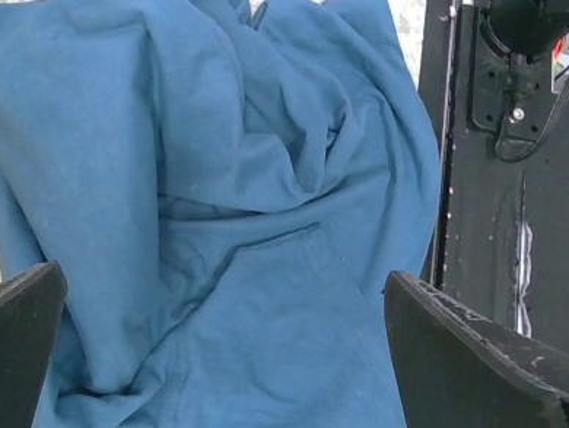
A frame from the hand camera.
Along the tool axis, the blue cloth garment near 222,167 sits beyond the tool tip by 17.0 cm.
